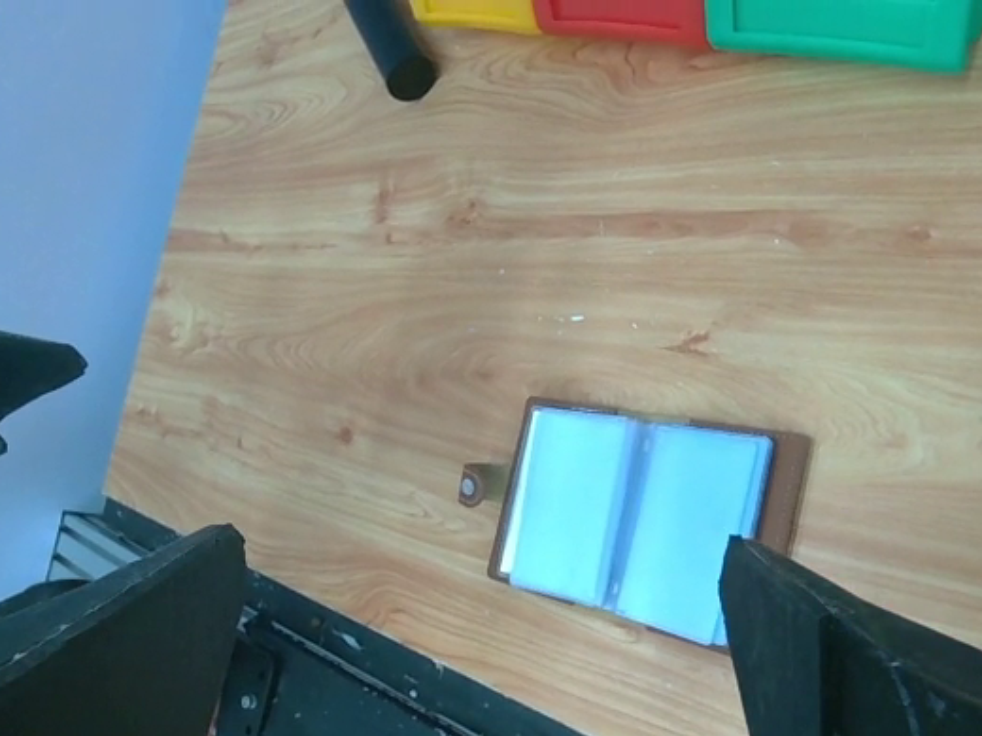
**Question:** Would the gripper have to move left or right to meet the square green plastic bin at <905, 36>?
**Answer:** Should be right.

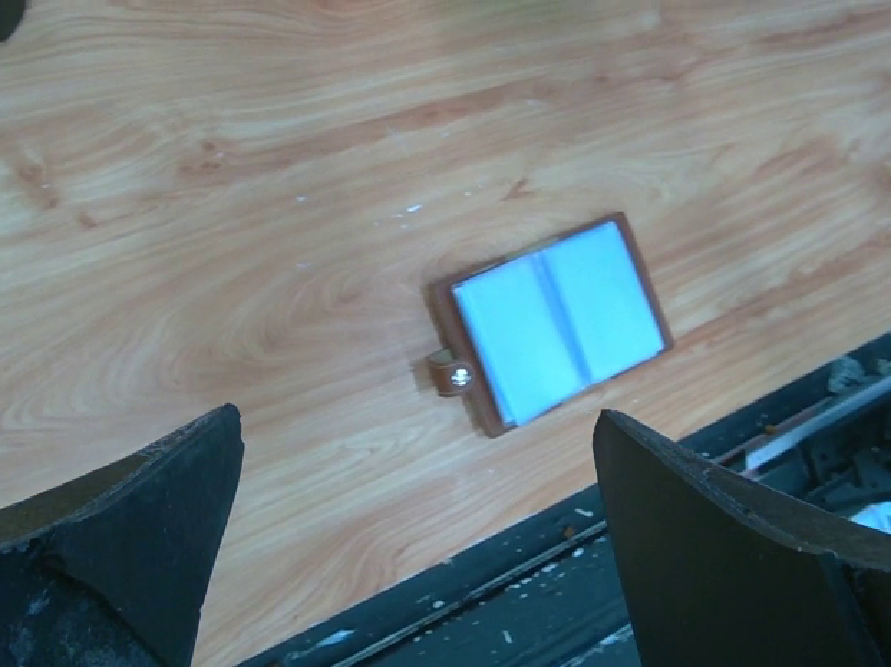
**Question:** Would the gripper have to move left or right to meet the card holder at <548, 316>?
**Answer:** Should be right.

